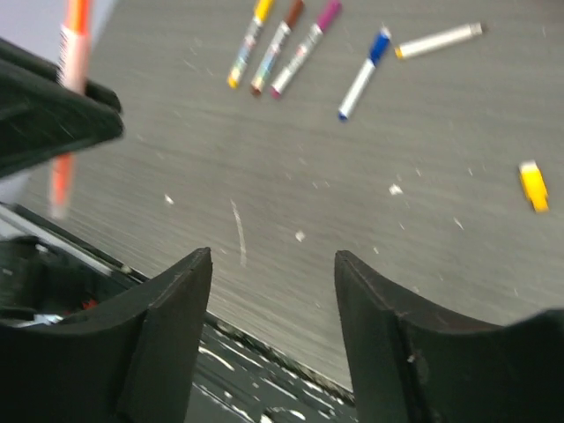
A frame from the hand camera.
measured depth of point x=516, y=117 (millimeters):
313
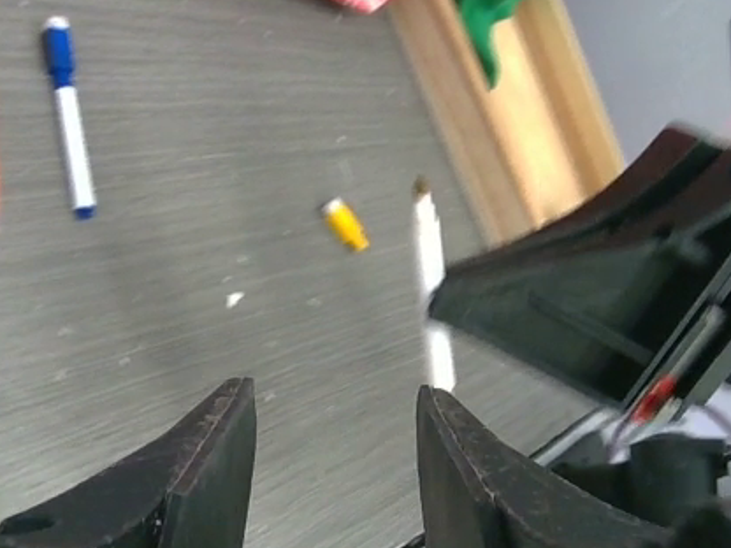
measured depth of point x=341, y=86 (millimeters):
541
